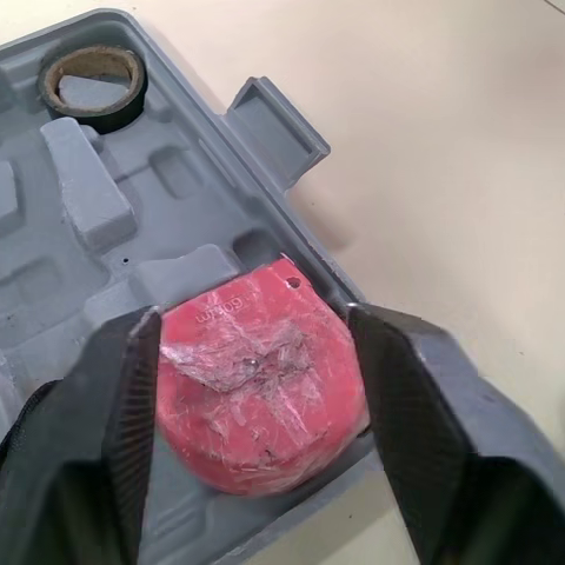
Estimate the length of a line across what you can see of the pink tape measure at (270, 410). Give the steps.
Actual size: about 5.7 cm
Edges: (210, 291), (305, 480)
Size in pixels = sqrt((305 - 210)^2 + (480 - 291)^2) = 212 px
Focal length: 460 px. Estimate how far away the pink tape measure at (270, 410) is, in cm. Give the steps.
Depth = focal length * actual size / size in pixels = 460 * 5.7 / 212 = 12.4 cm
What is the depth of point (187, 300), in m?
0.137
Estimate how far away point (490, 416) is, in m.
0.061
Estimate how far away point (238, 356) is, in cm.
12.4
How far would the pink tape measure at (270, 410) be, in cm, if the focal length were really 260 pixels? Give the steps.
Depth = focal length * actual size / size in pixels = 260 * 5.7 / 212 = 7.0 cm
